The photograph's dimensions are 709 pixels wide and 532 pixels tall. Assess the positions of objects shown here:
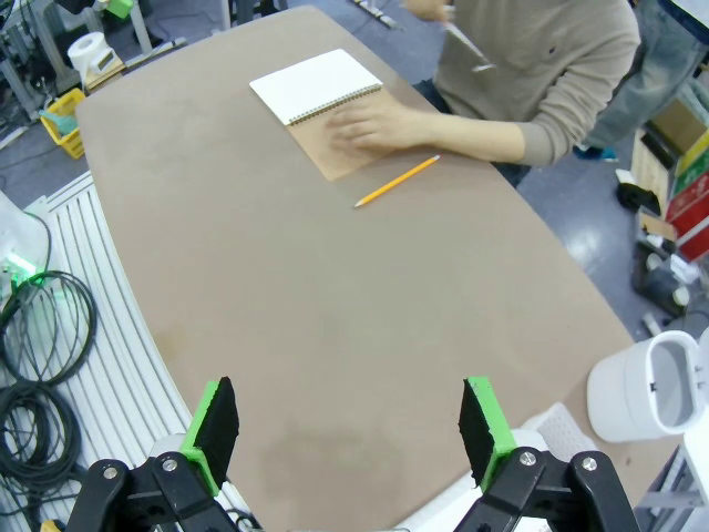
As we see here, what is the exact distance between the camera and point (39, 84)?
1.595 meters

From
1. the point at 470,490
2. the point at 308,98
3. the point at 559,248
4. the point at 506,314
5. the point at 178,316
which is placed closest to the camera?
the point at 470,490

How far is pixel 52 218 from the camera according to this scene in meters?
0.700

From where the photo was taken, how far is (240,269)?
1.773 ft

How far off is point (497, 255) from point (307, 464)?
1.305ft

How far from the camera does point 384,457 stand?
0.457 m

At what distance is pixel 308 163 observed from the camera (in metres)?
0.620

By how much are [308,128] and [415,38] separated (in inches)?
76.36

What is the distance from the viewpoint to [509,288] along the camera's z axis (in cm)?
55.9

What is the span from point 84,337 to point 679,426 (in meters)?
0.938

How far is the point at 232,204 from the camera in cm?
58.1

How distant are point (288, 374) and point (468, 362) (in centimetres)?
23.4

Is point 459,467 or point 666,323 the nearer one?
point 459,467

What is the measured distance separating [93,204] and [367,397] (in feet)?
2.267

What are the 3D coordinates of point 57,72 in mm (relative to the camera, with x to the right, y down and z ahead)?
(-1635, -1114, 1568)

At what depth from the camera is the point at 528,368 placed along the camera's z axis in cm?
51.3

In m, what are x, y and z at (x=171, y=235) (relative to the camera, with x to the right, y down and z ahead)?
(-0.272, -0.059, 0.553)

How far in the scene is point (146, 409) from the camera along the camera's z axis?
581 mm

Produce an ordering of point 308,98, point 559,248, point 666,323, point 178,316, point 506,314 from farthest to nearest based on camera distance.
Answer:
point 666,323 > point 308,98 > point 559,248 > point 506,314 > point 178,316

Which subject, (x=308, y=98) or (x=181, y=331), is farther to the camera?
(x=308, y=98)

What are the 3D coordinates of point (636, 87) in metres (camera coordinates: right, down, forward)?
(1.303, -0.872, 1.390)

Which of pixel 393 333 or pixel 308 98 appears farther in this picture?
pixel 308 98

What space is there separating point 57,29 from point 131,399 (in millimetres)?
2550
